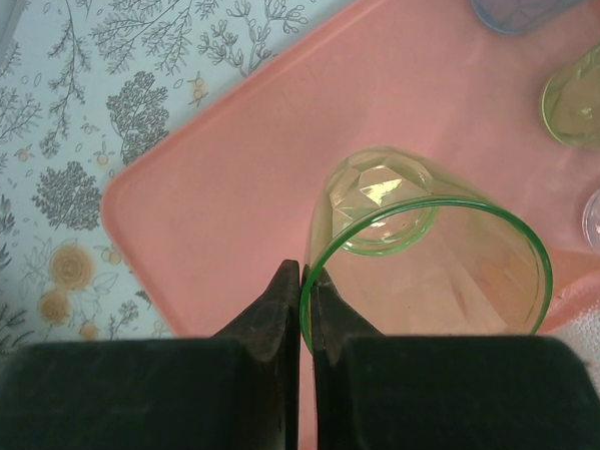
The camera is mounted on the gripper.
1. Which is the more distant of the surface at <351, 20> and the surface at <533, 23>?
The surface at <351, 20>, by depth.
2. depth from camera for the surface at <34, 124>
(in centimeters)
I'd say 32 centimetres.
3. How much distance separates the camera from the surface at <192, 270> in centimeters?
31 centimetres from the camera.
4. The surface at <71, 85> — depth in centimeters?
Close to 31 centimetres.
5. What distance separates the surface at <37, 252> from the camera in centimeters?
It's 34 centimetres away.
6. Please estimate how far the surface at <37, 252> lies from the surface at <71, 85>. (in centimeters)
I get 14 centimetres.
7. camera to the surface at <92, 112> distance pls
(in centimeters)
That's 31 centimetres.
